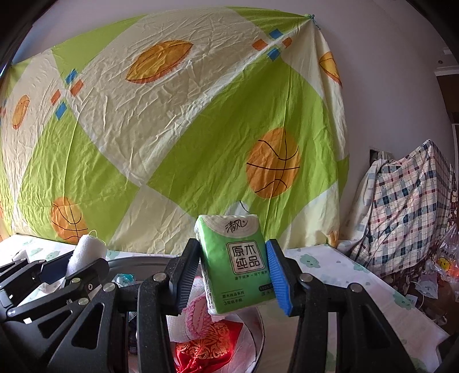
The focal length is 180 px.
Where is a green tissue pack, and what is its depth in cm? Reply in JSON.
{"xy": [233, 259], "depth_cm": 10.4}
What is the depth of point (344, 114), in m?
0.36
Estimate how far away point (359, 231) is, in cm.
42.6
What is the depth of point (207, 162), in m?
0.38
